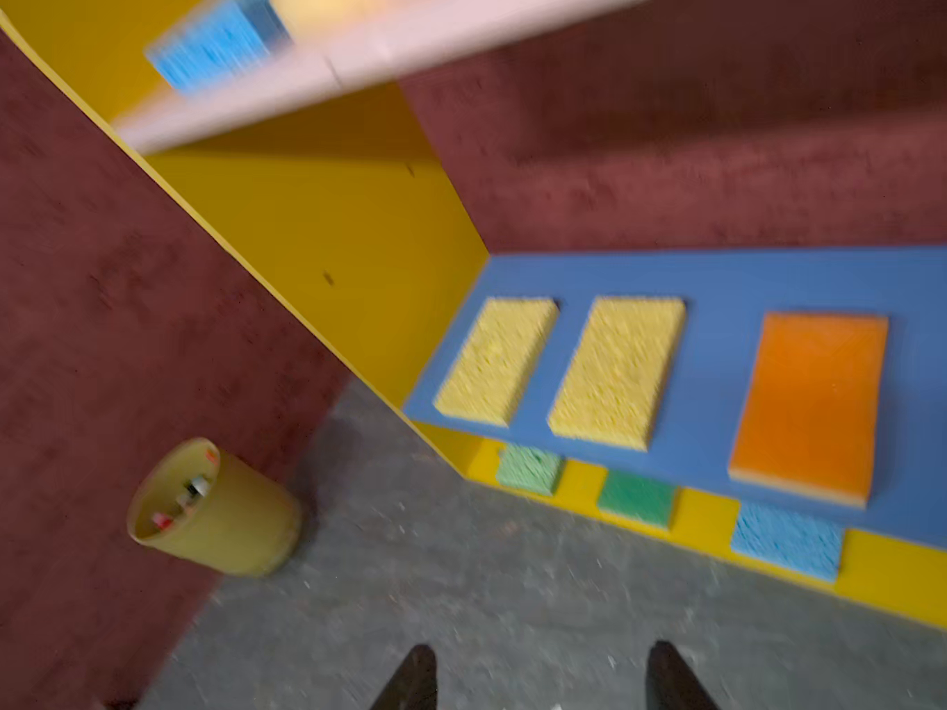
> Sweeping your gaze from the left side of the picture, which of the yellow sponge @ (604, 409) or the blue sponge @ (799, 542) would you notice earlier?
the yellow sponge
> Would shifting the gripper to the right, as the camera sees it, shrink its sideways misalignment with the blue sponge @ (799, 542)?
yes
> Which vertical edge of the frame is the closest one to the orange sponge @ (803, 449), left or right?
right
> Which side of the frame, right or left, holds the orange sponge @ (803, 449)?
right
